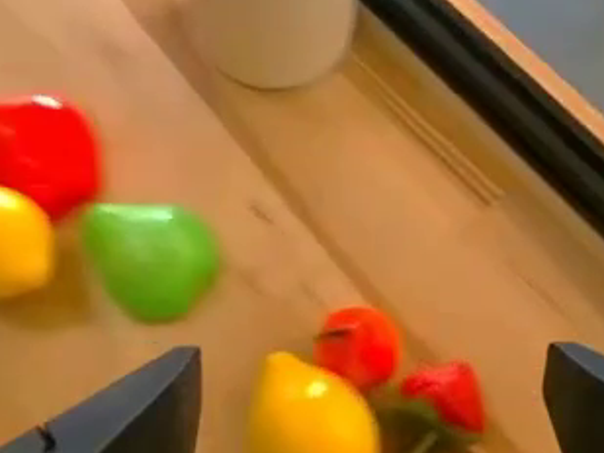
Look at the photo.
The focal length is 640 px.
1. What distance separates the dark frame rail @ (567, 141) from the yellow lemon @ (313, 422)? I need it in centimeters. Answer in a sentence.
Measured in 3D, the distance from the dark frame rail @ (567, 141) to the yellow lemon @ (313, 422) is 16.1 centimeters.
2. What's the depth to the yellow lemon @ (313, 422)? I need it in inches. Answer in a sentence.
From the viewpoint of this photo, the yellow lemon @ (313, 422) is 8.0 inches away.
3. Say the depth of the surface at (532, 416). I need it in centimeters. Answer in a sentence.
The surface at (532, 416) lies at roughly 23.1 centimeters from the camera.
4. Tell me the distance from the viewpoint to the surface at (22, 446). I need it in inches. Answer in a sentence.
The surface at (22, 446) is at a depth of 2.7 inches.
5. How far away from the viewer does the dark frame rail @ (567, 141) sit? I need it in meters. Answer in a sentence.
The dark frame rail @ (567, 141) lies at roughly 0.266 meters from the camera.
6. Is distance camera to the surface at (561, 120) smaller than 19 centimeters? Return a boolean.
false
